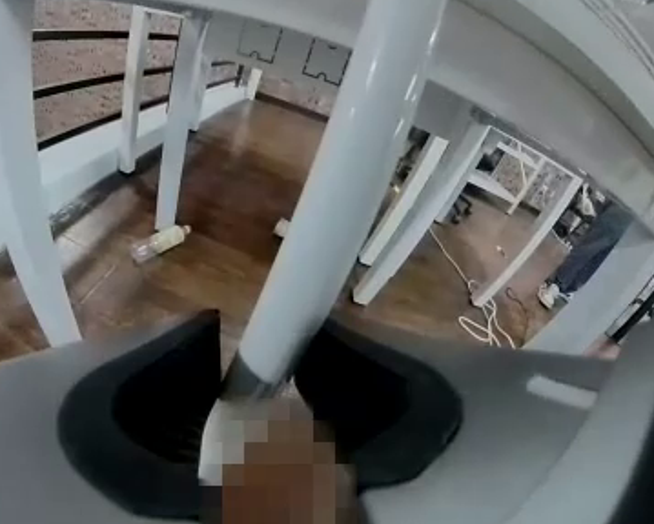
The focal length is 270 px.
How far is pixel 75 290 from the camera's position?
556 mm

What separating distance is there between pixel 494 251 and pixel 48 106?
5782 millimetres

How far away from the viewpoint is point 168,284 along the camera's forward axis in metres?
0.721

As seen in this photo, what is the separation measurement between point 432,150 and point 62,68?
15.181ft

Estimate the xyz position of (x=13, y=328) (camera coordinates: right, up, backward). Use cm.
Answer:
(-69.2, -22.6, -40.4)

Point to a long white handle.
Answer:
[368,122]

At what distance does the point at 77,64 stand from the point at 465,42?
4518 mm

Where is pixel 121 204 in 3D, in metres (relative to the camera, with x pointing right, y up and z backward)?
(-0.745, 0.174, -0.810)

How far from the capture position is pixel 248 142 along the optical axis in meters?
1.634

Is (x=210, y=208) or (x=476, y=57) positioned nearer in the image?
(x=476, y=57)

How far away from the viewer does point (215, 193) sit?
1110 mm

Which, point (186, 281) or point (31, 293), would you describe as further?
point (186, 281)

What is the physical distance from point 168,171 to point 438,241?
1.512m

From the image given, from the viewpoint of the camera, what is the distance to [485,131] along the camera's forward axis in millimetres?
630

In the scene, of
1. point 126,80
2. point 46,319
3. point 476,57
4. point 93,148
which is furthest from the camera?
point 93,148

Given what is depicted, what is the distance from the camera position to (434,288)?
4.300 feet

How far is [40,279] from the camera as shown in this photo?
11.07 inches

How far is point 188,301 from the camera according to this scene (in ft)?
2.375
